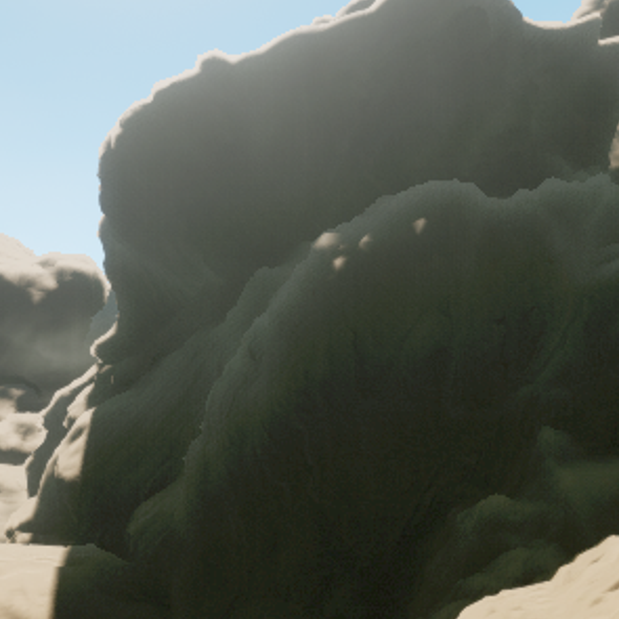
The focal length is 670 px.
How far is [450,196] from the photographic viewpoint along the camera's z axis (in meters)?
32.4

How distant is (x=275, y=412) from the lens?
30.3 meters

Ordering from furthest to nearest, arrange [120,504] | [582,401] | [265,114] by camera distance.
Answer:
1. [265,114]
2. [120,504]
3. [582,401]

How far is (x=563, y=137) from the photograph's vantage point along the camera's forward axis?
57.8 metres

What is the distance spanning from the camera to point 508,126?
53.1 m

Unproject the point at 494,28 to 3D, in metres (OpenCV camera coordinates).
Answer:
(15.46, -23.56, 52.95)

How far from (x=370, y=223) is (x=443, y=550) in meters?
15.1

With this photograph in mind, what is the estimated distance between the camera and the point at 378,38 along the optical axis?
162 ft

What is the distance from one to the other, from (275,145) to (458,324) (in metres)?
25.4

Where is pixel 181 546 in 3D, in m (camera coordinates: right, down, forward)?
(-6.64, 12.36, 37.77)

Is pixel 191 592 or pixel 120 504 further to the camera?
pixel 120 504

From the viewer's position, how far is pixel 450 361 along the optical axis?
31.7m

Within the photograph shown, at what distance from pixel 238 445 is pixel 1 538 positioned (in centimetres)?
5970

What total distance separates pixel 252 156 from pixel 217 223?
6029 mm

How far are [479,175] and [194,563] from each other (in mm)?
33600

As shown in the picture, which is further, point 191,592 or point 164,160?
point 164,160

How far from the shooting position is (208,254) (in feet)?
175

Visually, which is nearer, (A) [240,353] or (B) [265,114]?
(A) [240,353]

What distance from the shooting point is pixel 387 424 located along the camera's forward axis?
3183 cm

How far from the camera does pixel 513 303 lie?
30.4 m

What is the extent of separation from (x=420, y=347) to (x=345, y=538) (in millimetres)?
9242

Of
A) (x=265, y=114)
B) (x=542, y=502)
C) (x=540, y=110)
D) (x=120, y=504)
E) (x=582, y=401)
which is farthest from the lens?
(x=540, y=110)

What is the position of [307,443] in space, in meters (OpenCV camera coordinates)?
(0.02, 5.75, 30.43)
